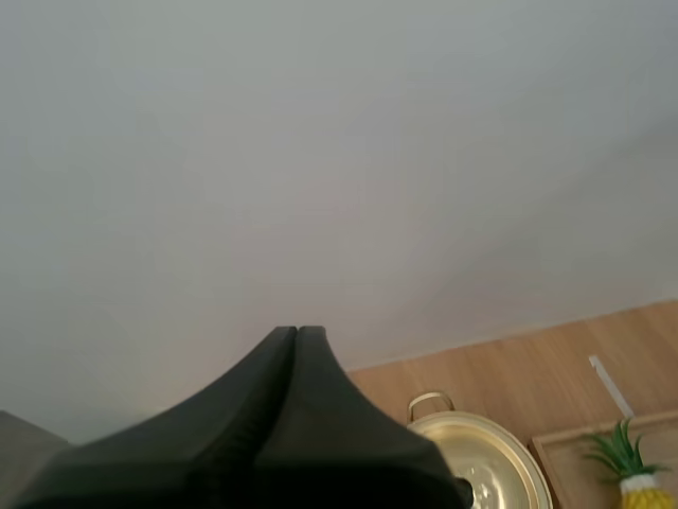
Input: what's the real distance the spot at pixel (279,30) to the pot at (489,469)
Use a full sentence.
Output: The spot at pixel (279,30) and the pot at (489,469) sit about 44.6 centimetres from each other.
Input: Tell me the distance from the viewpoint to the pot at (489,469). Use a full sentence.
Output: The camera is separated from the pot at (489,469) by 42.5 centimetres.
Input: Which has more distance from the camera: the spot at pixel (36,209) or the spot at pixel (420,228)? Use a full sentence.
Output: When the spot at pixel (420,228) and the spot at pixel (36,209) are compared by camera distance, the farther is the spot at pixel (420,228).
